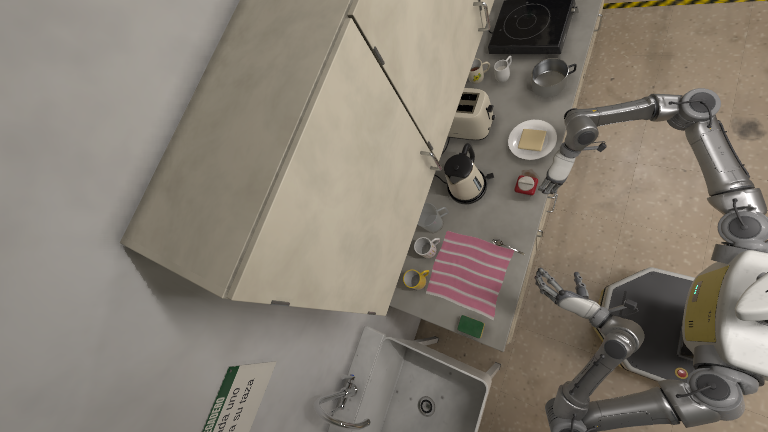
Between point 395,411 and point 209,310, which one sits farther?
point 395,411

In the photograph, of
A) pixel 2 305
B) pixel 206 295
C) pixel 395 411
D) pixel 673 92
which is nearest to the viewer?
pixel 2 305

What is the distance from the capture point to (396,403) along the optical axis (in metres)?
1.734

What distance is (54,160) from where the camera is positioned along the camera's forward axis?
53.3 centimetres

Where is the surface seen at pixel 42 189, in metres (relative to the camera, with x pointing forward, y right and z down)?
(0.529, -0.536, -0.042)

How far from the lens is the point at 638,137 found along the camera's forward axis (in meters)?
2.159

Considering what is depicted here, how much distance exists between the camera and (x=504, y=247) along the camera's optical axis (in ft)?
4.710

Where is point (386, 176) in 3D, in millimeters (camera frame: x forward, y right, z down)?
(798, 6, -94)

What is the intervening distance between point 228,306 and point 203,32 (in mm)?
649

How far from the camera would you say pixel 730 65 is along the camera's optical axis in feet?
6.809

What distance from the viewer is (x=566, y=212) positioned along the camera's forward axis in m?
2.195

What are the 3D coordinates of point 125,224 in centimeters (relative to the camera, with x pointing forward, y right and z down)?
(64.0, -49.1, 1.6)

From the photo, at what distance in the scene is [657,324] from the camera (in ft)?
5.397

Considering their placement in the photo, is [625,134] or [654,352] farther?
[625,134]

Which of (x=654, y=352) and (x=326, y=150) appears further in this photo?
(x=654, y=352)

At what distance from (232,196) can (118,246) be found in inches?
11.23

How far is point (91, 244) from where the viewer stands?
60.0 cm

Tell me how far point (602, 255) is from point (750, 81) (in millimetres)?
1352

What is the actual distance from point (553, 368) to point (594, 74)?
2.007 m

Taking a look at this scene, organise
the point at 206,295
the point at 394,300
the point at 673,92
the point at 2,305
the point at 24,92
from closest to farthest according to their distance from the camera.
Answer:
the point at 24,92 → the point at 2,305 → the point at 206,295 → the point at 394,300 → the point at 673,92

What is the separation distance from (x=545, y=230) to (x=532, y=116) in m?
0.935

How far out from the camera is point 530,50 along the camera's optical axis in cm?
162.3

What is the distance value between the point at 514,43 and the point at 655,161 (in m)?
1.239
